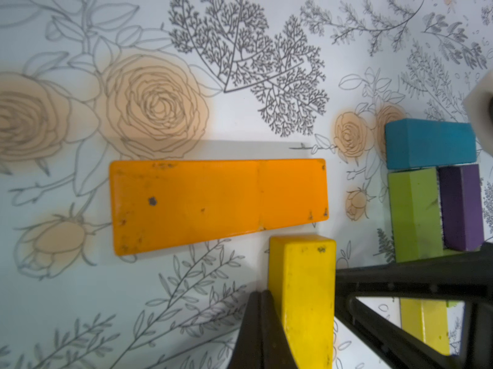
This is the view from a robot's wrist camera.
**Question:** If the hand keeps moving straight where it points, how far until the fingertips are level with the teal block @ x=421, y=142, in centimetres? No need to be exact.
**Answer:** 7 centimetres.

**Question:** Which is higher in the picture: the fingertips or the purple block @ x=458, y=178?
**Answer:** The purple block @ x=458, y=178.

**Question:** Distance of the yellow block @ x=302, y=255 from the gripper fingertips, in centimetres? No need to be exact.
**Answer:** 3 centimetres.

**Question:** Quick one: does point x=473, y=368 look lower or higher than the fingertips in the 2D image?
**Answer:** Lower.

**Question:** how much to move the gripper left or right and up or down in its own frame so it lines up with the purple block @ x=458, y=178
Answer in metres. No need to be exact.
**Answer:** Right: 0.15 metres, up: 0.02 metres.

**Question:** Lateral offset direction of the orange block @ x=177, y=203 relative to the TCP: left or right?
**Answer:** Left.

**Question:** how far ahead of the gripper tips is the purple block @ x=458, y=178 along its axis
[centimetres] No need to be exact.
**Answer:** 8 centimetres.

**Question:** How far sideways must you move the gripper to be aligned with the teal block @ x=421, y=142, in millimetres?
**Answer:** Right: 104 millimetres.

